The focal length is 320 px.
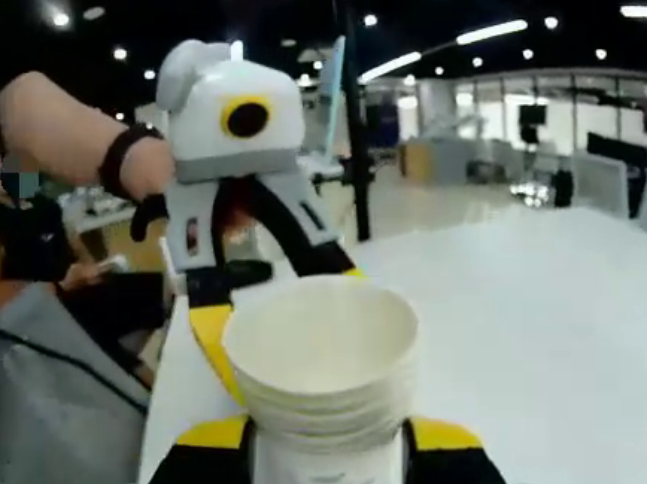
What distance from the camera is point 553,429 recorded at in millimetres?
176

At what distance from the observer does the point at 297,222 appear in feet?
0.61

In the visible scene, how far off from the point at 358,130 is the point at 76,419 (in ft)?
2.32

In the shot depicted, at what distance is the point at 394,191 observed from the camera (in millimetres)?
4662

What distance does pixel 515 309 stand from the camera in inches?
13.95

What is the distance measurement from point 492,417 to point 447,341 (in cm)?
11.2

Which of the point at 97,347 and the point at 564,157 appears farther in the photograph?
the point at 564,157

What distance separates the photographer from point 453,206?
373.9cm

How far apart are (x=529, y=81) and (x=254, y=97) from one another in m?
6.04

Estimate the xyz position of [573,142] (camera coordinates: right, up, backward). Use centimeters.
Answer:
(391.0, 173.9, -369.6)

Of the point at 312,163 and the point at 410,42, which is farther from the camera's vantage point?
the point at 410,42

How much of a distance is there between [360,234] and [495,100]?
5.62 meters

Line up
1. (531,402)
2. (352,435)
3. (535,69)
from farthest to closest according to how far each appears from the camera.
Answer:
1. (535,69)
2. (531,402)
3. (352,435)

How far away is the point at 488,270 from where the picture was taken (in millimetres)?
464

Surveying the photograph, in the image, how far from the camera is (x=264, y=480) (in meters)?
0.18

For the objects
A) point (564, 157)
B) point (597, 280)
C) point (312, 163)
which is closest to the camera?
point (597, 280)

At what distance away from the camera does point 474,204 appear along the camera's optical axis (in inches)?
146.77

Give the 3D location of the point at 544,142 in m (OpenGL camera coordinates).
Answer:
(3.438, 1.692, -3.931)

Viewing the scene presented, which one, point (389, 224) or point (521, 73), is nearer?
point (389, 224)

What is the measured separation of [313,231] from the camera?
0.18m

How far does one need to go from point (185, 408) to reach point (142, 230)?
7.02 inches

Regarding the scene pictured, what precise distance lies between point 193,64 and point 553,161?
5.12m

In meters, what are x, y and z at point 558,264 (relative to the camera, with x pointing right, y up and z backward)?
(0.423, -0.026, -0.458)
